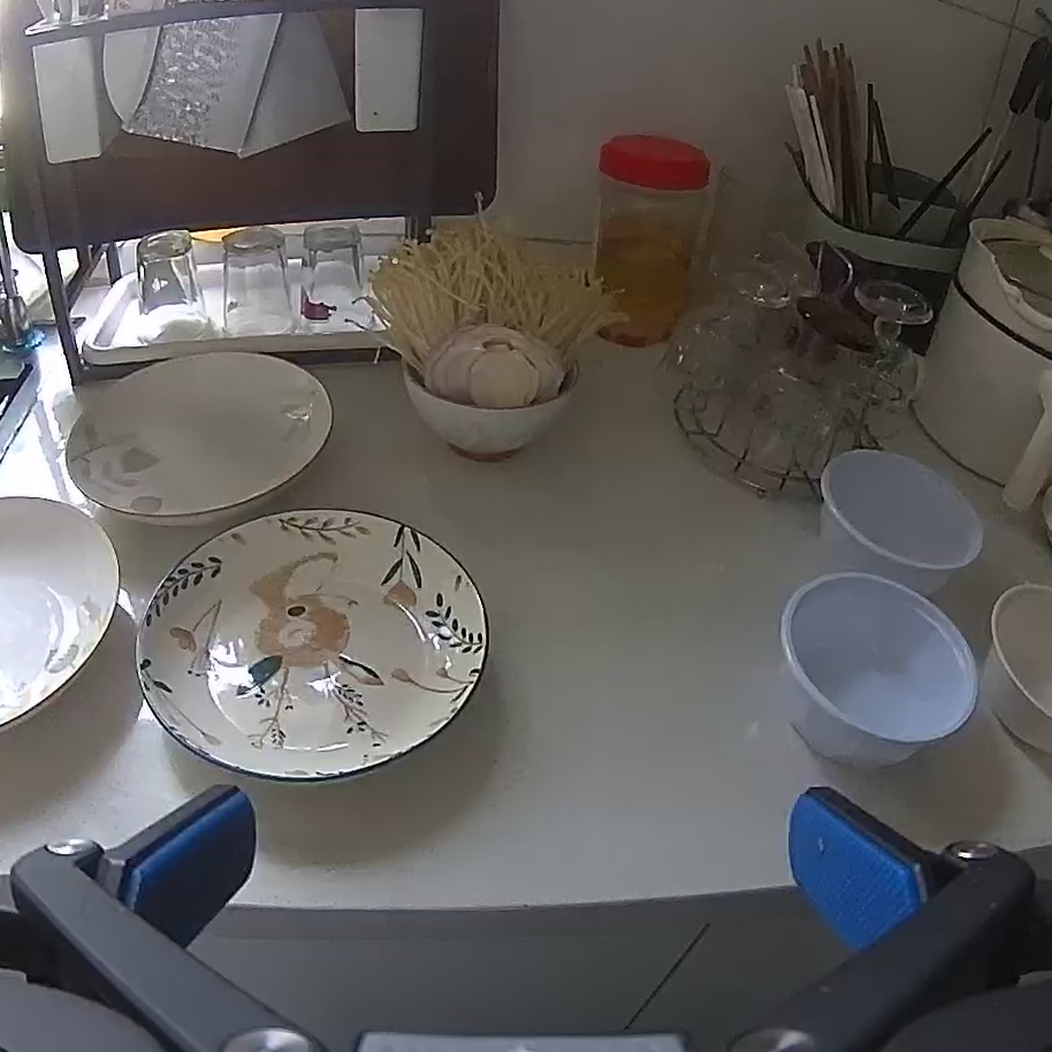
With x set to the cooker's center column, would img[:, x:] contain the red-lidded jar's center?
No.
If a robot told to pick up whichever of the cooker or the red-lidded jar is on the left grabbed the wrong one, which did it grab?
The cooker.
